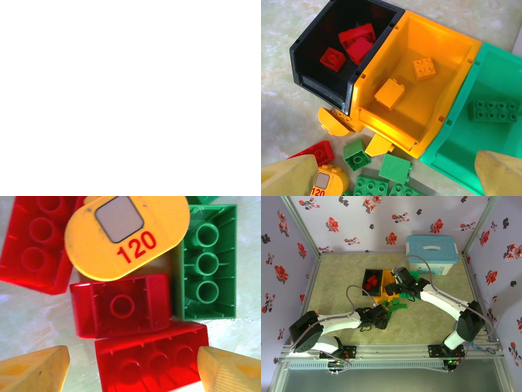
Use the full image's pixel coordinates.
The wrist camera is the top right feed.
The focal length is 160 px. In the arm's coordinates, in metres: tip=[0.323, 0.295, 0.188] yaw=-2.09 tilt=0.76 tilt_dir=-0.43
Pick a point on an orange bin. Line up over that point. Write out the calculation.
Orange bin: at (444, 53)
Going straight down, the gripper lands at: (404, 155)
Offset right in the image ≈ 0.074 m
Offset up in the image ≈ 0.159 m
Image right, in the arm's axes = (cos(yaw), sin(yaw)) = (cos(-2.09), sin(-2.09)) = (-0.496, -0.868)
Image up, in the arm's axes = (-sin(yaw), cos(yaw)) = (0.868, -0.496)
Move = offset right · image right + offset up · image up = 0.074 · (-0.496, -0.868) + 0.159 · (0.868, -0.496) = (0.101, -0.143) m
Goal = tip + move = (0.323, 0.295) + (0.101, -0.143) = (0.424, 0.152) m
Distance to move = √(0.101² + (-0.143)²) = 0.175 m
Lined up to begin with (within 0.02 m)? 0.175 ≥ 0.02, so no
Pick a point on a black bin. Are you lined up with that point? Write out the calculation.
Black bin: at (301, 61)
Going straight down, the gripper lands at: (404, 155)
Offset right in the image ≈ -0.157 m
Offset up in the image ≈ 0.146 m
Image right, in the arm's axes = (cos(yaw), sin(yaw)) = (cos(-2.09), sin(-2.09)) = (-0.496, -0.868)
Image up, in the arm's axes = (-sin(yaw), cos(yaw)) = (0.868, -0.496)
Move = offset right · image right + offset up · image up = -0.157 · (-0.496, -0.868) + 0.146 · (0.868, -0.496) = (0.205, 0.064) m
Goal = tip + move = (0.323, 0.295) + (0.205, 0.064) = (0.528, 0.359) m
Distance to move = √(0.205² + 0.064²) = 0.215 m
Lined up (within 0.02 m)? 0.215 ≥ 0.02, so no
